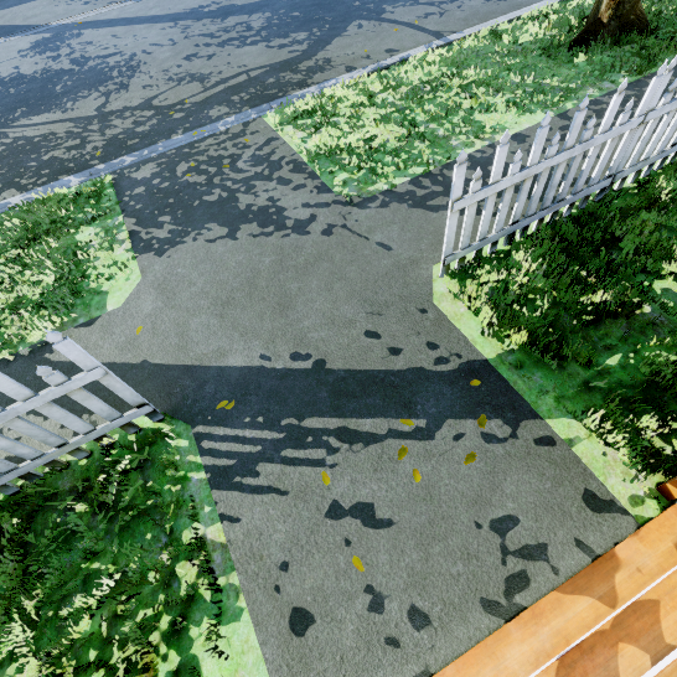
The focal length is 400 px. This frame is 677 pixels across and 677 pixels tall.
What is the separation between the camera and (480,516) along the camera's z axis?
8.10 feet

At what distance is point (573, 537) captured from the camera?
2.34 metres

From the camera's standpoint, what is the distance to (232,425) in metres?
3.11

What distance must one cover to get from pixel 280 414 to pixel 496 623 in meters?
1.92

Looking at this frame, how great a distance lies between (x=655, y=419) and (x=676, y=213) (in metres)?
2.34

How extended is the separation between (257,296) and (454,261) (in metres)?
1.94

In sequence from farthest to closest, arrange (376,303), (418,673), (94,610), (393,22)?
1. (393,22)
2. (376,303)
3. (94,610)
4. (418,673)

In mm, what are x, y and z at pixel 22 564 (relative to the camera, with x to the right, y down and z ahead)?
(-2086, 1502, 2633)

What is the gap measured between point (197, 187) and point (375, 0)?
6.18 meters

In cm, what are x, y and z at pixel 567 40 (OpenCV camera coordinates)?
(350, -454, 611)

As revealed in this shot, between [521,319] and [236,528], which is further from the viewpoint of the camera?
[521,319]

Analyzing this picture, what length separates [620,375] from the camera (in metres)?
2.90

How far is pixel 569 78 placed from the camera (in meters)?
5.37

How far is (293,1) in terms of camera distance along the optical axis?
27.9ft

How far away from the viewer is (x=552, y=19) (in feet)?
21.7

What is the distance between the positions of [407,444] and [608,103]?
17.0 ft

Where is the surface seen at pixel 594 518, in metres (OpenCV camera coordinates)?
(1.58, 1.11, 2.38)

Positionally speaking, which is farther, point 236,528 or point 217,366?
point 217,366

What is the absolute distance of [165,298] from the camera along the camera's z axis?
4.01m

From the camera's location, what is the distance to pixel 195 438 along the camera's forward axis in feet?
10.1

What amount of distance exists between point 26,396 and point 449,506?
2.74m

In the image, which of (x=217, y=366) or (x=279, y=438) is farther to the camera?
(x=217, y=366)

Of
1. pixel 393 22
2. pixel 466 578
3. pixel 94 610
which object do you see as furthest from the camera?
pixel 393 22
